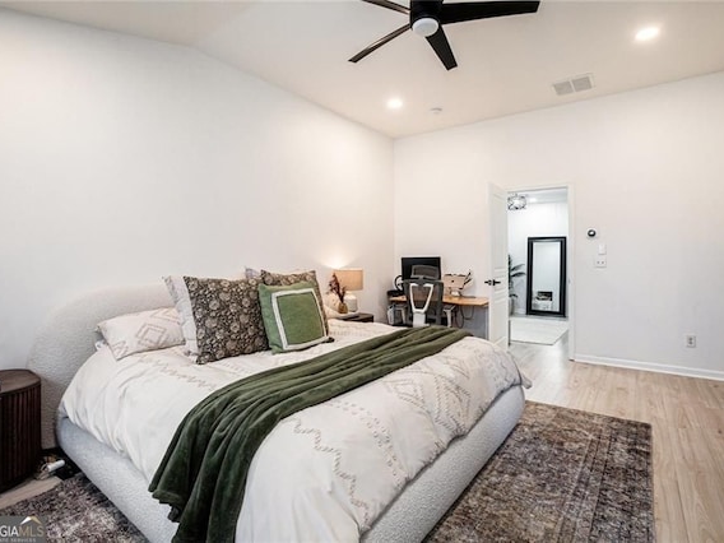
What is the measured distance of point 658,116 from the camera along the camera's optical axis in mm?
3914

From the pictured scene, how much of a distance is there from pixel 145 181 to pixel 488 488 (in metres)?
3.04

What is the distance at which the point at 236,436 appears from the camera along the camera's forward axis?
1.31 meters

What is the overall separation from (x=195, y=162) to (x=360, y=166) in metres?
2.31

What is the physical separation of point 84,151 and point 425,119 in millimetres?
3639

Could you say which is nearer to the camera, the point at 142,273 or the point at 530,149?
the point at 142,273

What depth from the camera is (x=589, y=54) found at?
3247 mm

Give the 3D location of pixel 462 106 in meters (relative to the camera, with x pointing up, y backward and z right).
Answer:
(1.92, -4.43, 1.17)

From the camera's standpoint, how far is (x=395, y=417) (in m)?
1.50

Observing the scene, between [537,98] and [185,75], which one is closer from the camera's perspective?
[185,75]

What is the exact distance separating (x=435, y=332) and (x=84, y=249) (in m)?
2.41

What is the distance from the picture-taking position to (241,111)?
3.56 metres

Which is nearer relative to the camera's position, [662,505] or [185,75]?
[662,505]

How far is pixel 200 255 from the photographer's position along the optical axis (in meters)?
3.24

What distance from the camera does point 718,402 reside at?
124 inches

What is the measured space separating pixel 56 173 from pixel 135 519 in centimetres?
211

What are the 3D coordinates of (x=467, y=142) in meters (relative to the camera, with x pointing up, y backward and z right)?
(1.73, -5.09, 1.41)

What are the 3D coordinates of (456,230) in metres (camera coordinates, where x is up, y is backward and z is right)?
(0.57, -5.22, 1.30)

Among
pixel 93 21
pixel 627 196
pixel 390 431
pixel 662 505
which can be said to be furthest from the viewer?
pixel 627 196

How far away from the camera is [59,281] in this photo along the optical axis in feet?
8.23

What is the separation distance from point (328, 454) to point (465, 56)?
10.9ft

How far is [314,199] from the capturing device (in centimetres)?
432

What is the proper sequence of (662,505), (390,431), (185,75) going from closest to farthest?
1. (390,431)
2. (662,505)
3. (185,75)
